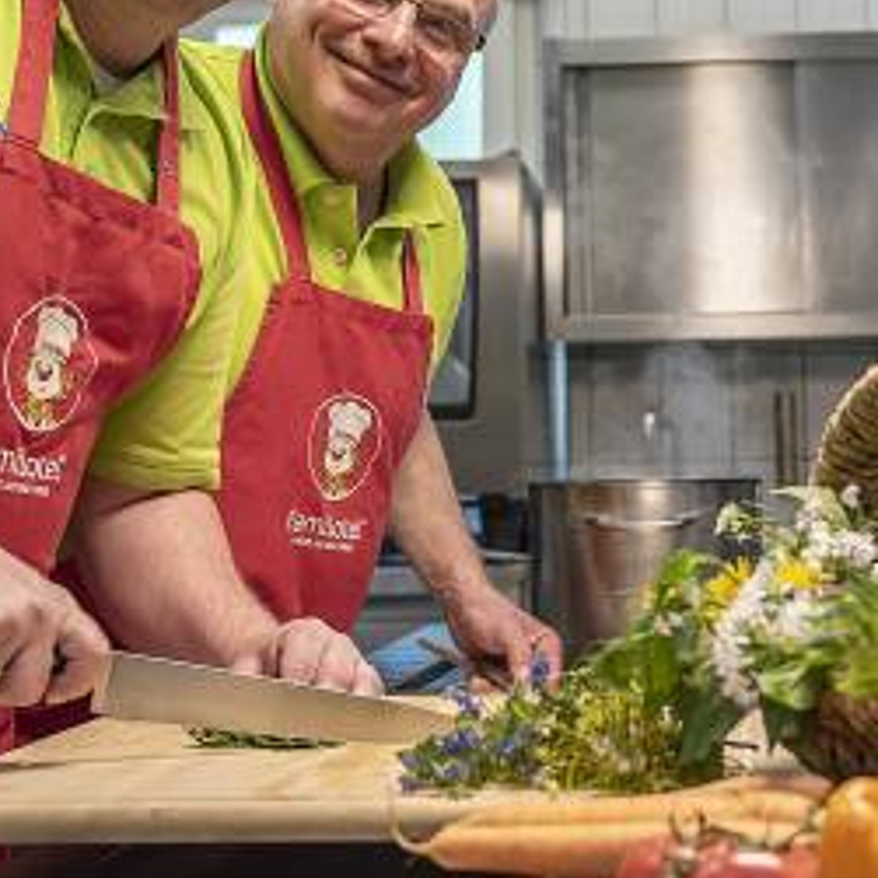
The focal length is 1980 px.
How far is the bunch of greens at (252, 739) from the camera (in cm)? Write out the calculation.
Edges: (193, 738), (312, 741)
True span ≈ 9.3 cm
Span in the image = √((312 − 193)² + (741 − 738)²) = 119 px
Depth = focal length × true span / span in the image = 1980 × 9.3 / 119 = 154.7 cm
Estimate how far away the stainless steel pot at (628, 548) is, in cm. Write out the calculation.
Edges: (529, 497), (757, 497)
True span ≈ 34.4 cm
Span in the image = 757 − 529 = 228 px
Depth = focal length × true span / span in the image = 1980 × 34.4 / 228 = 298.7 cm
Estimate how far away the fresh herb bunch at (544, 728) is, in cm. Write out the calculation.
Edges: (404, 763), (685, 763)
True span ≈ 17.7 cm
Span in the image = 685 − 404 = 281 px
Depth = focal length × true span / span in the image = 1980 × 17.7 / 281 = 124.7 cm
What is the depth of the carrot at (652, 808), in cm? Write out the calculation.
Edges: (478, 803), (818, 797)
True span ≈ 18.1 cm
Span in the image = √((818 − 478)² + (803 − 797)²) = 340 px
Depth = focal length × true span / span in the image = 1980 × 18.1 / 340 = 105.4 cm
